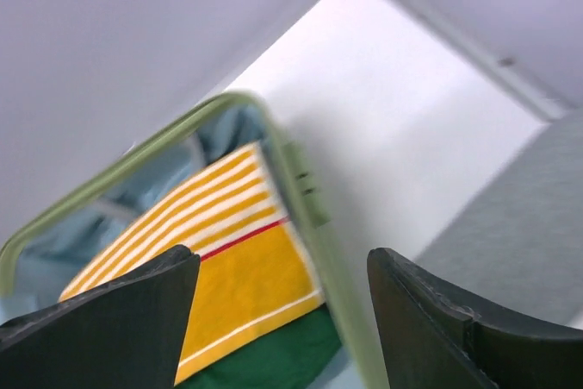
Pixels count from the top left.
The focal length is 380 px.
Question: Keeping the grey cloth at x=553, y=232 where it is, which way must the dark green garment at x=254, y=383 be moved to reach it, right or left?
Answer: Right

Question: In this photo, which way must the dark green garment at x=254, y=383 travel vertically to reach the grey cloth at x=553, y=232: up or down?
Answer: Up

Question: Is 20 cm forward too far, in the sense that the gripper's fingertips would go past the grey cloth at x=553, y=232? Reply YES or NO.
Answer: YES

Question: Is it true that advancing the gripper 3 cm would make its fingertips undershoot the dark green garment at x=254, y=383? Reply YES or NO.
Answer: NO

